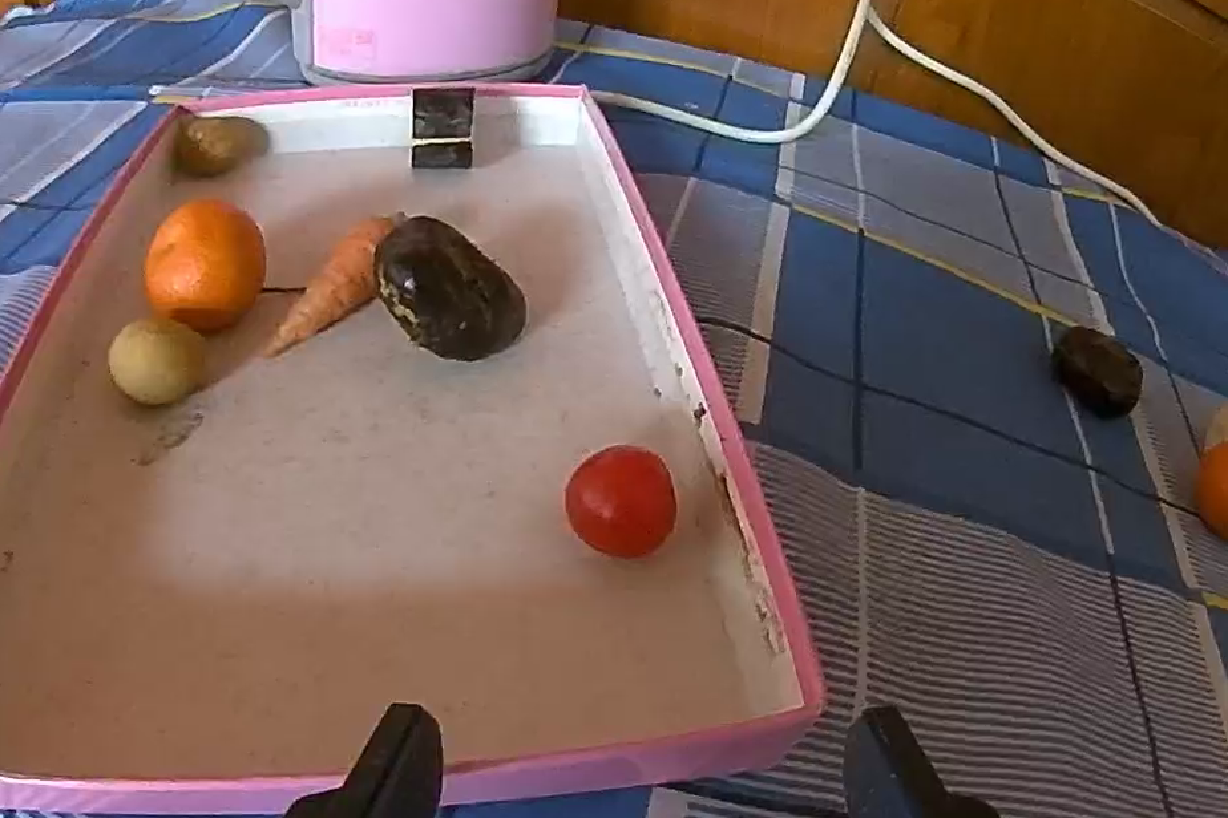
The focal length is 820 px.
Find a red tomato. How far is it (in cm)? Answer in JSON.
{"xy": [619, 497], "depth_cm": 18.3}
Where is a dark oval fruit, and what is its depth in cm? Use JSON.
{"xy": [457, 306], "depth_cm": 21.3}
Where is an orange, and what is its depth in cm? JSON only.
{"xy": [206, 251], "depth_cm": 20.8}
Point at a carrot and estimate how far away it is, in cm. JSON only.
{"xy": [347, 282], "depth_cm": 23.5}
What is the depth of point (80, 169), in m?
0.302
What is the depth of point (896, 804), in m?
0.091
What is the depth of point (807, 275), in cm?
30.6
